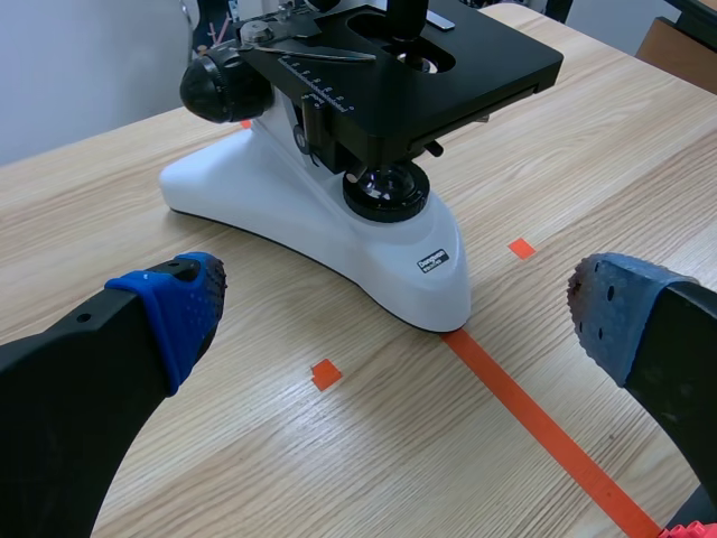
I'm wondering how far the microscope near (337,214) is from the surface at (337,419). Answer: 5.8 inches
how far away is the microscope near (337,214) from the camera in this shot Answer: 13.0 inches
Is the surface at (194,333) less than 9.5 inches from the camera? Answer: Yes
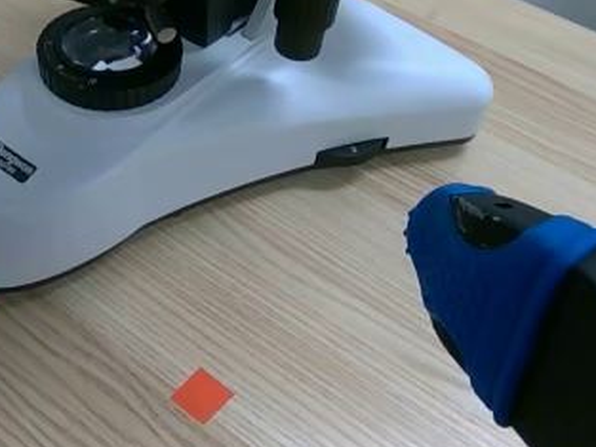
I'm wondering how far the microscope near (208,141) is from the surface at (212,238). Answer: 2.2 inches
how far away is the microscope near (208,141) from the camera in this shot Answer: 13.2 inches
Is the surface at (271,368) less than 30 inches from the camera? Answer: Yes
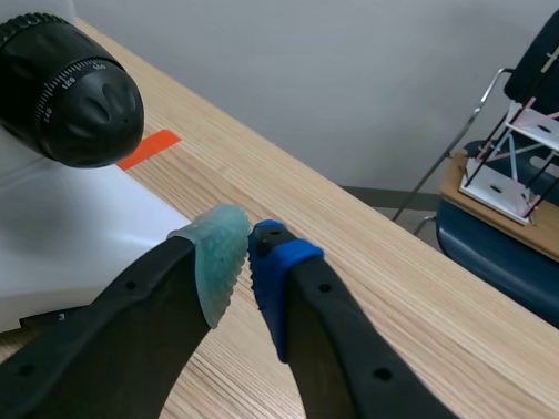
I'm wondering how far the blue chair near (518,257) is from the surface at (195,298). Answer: 38.0 inches
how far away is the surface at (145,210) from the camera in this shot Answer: 10.0 inches
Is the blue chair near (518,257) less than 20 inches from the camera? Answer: No
